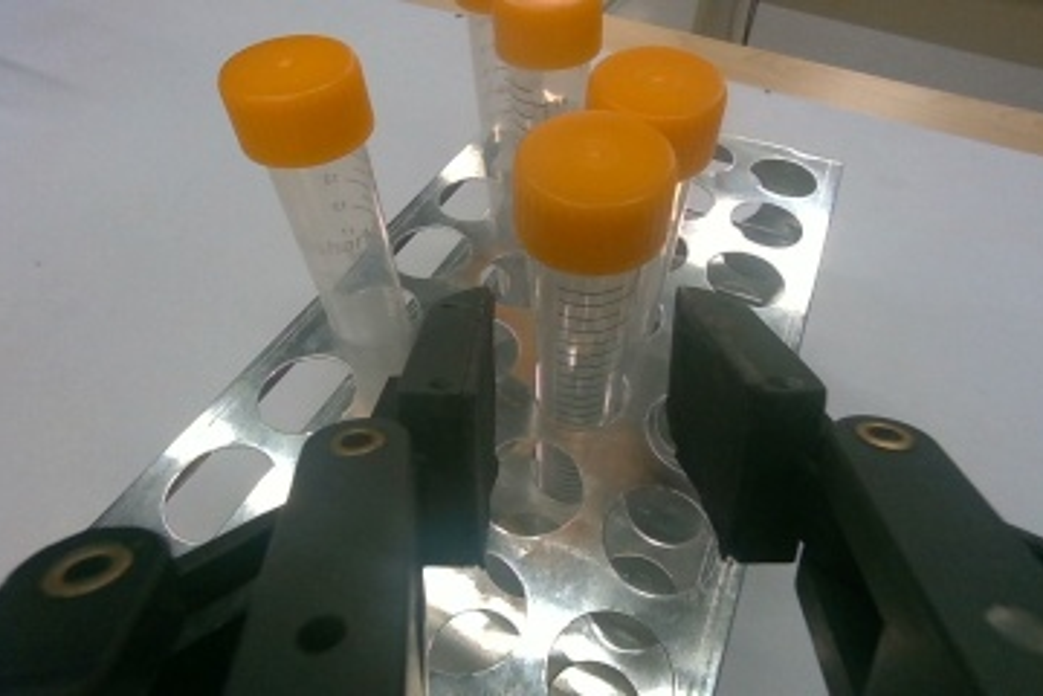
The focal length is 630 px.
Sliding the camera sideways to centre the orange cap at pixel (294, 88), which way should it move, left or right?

left

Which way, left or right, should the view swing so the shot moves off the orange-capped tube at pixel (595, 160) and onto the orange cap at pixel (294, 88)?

left

